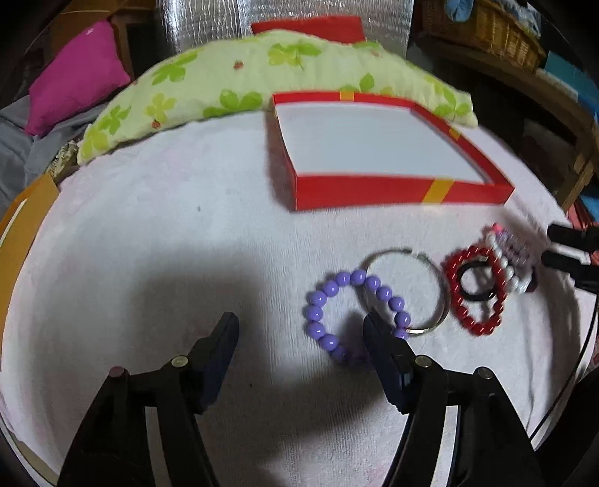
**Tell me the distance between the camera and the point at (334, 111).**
30.0 centimetres

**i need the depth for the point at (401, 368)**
7.1 centimetres

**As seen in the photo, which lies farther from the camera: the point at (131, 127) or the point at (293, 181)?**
the point at (131, 127)

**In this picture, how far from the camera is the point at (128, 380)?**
5.9 centimetres

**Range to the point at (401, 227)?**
16.6 centimetres

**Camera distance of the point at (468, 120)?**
35.2 centimetres

